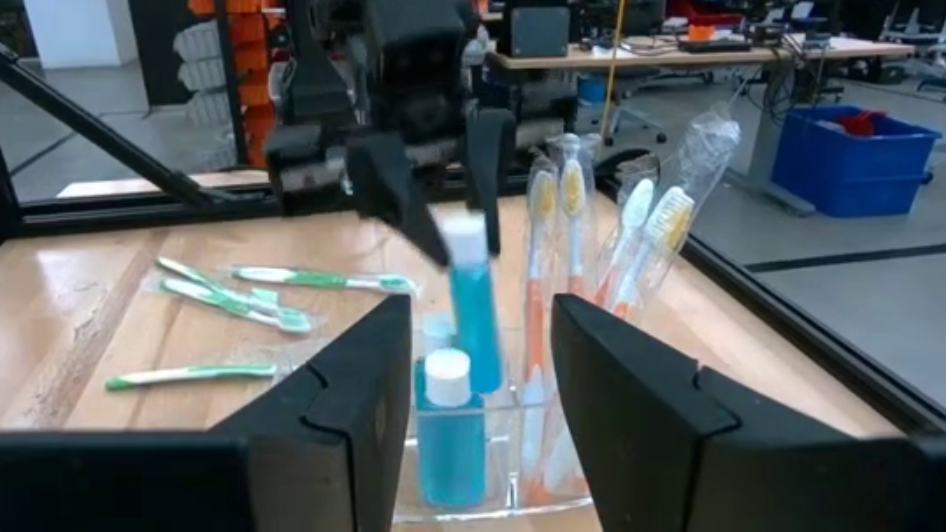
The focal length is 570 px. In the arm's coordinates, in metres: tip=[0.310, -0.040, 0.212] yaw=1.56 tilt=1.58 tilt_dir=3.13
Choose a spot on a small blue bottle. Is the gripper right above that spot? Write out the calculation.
Small blue bottle: at (448, 406)
Spot straight below the gripper: below the image
Error right in the image ≈ -0.005 m
Error up in the image ≈ 0.133 m
Image right, in the arm's axes = (cos(yaw), sin(yaw)) = (cos(1.56), sin(1.56)) = (0.011, 1.000)
Image up, in the arm's axes = (-sin(yaw), cos(yaw)) = (-1.000, 0.011)
Move = error right × image right + error up × image up = -0.005 × (0.011, 1.000) + 0.133 × (-1.000, 0.011) = (-0.133, -0.004) m
Goal = tip + move = (0.310, -0.040) + (-0.133, -0.004) = (0.177, -0.044) m
Distance to move = √((-0.133)² + (-0.004)²) = 0.133 m
Lined up (within 0.02 m)? 0.133 ≥ 0.02, so no
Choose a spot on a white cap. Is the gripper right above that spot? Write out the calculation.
White cap: at (448, 362)
Spot straight below the gripper: below the image
Error right in the image ≈ -0.005 m
Error up in the image ≈ 0.142 m
Image right, in the arm's axes = (cos(yaw), sin(yaw)) = (cos(1.56), sin(1.56)) = (0.011, 1.000)
Image up, in the arm's axes = (-sin(yaw), cos(yaw)) = (-1.000, 0.011)
Move = error right × image right + error up × image up = -0.005 × (0.011, 1.000) + 0.142 × (-1.000, 0.011) = (-0.142, -0.003) m
Goal = tip + move = (0.310, -0.040) + (-0.142, -0.003) = (0.168, -0.043) m
Distance to move = √((-0.142)² + (-0.003)²) = 0.142 m
Lined up (within 0.02 m)? 0.142 ≥ 0.02, so no
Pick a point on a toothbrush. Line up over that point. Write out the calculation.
Toothbrush: at (202, 373)
Spot straight below the gripper: below the image
Error right in the image ≈ -0.185 m
Error up in the image ≈ 0.256 m
Image right, in the arm's axes = (cos(yaw), sin(yaw)) = (cos(1.56), sin(1.56)) = (0.011, 1.000)
Image up, in the arm's axes = (-sin(yaw), cos(yaw)) = (-1.000, 0.011)
Move = error right × image right + error up × image up = -0.185 × (0.011, 1.000) + 0.256 × (-1.000, 0.011) = (-0.258, -0.182) m
Goal = tip + move = (0.310, -0.040) + (-0.258, -0.182) = (0.052, -0.222) m
Distance to move = √((-0.258)² + (-0.182)²) = 0.316 m
Already lined up (within 0.02 m)? 0.316 ≥ 0.02, so no
